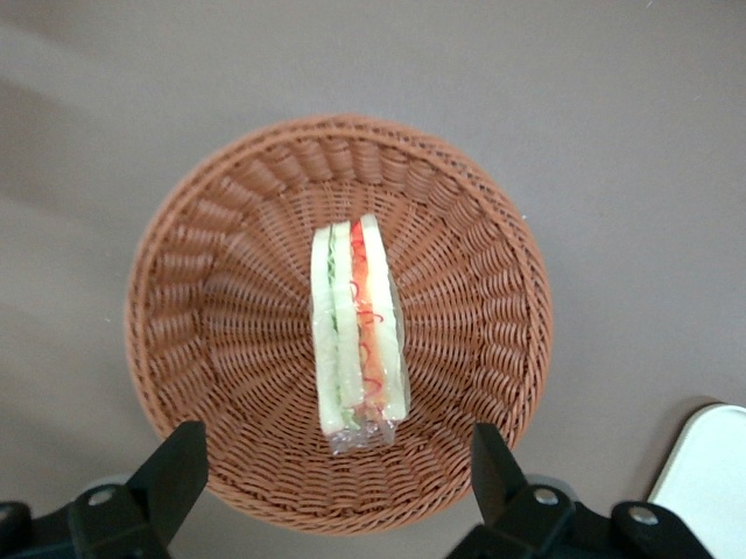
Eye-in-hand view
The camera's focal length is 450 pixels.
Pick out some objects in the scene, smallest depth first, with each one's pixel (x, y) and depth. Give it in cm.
1. wrapped sandwich: [361, 377]; 24.5 cm
2. brown wicker basket: [218, 334]; 35.2 cm
3. white plastic object: [702, 480]; 37.6 cm

